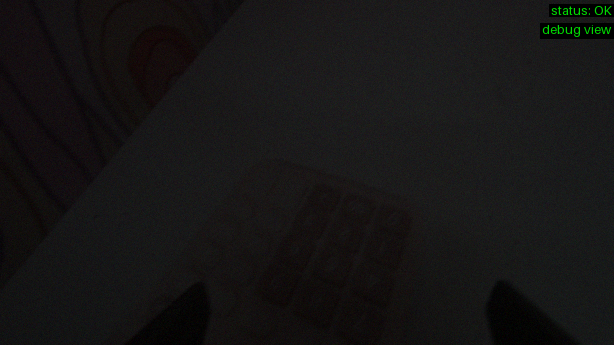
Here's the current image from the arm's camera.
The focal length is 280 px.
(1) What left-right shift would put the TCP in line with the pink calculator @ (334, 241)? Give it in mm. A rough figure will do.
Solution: 5mm left
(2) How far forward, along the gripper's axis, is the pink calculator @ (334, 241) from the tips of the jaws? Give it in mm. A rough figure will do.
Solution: 51mm
